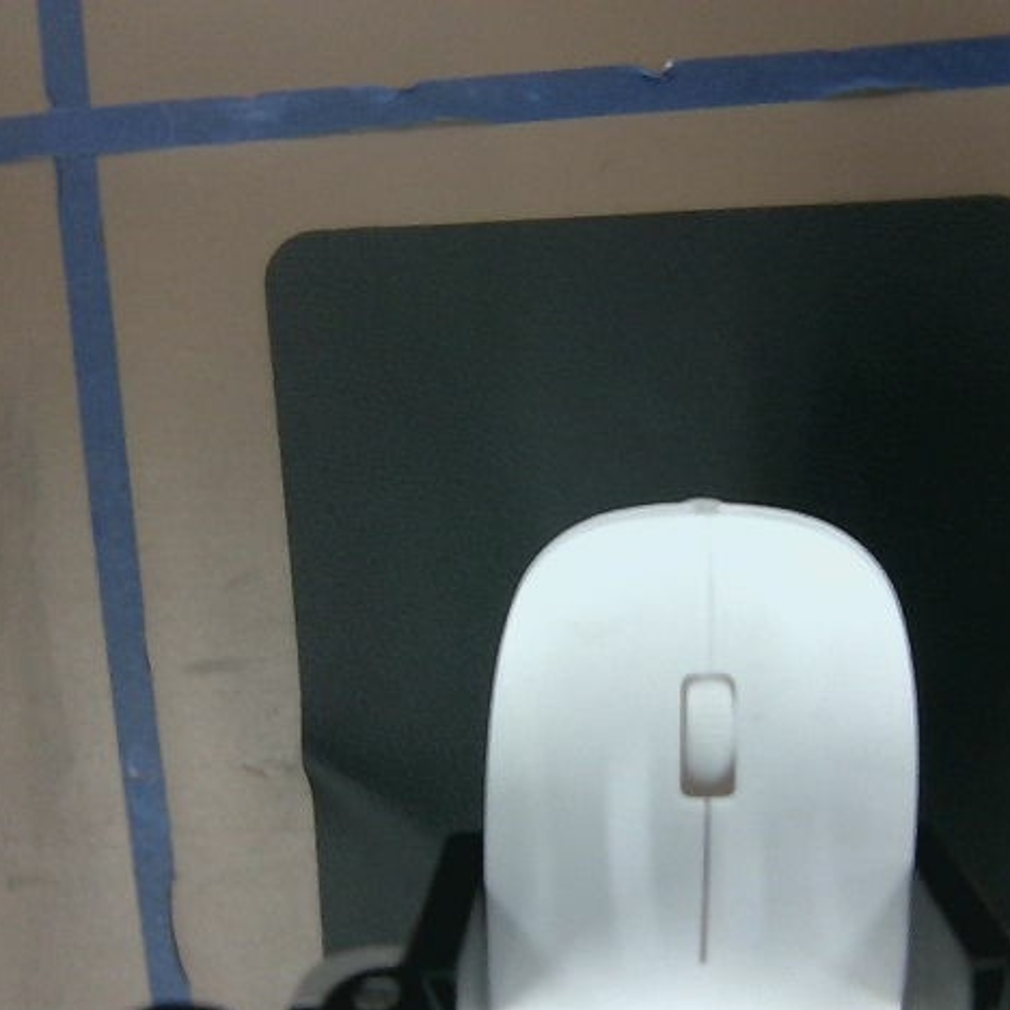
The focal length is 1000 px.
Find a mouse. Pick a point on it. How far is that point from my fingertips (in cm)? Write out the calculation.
Where the fingertips would meet: at (686, 879), depth ≈ 16.0 cm
Mouse: at (702, 775), depth ≈ 13.7 cm
Ahead = object depth - fingertip depth = 13.7 - 16.0 = -2.3 cm
Right of the fingertips ≈ 0.0 cm
Down from the fingertips ≈ -2.3 cm
Total distance = sqrt(ahead^2 + right^2 + down^2) = sqrt((-2.3)^2 + 0.0^2 + (-2.3)^2) = 3.3 cm
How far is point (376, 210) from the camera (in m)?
0.215
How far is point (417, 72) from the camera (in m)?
0.211
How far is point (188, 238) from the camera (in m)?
0.218
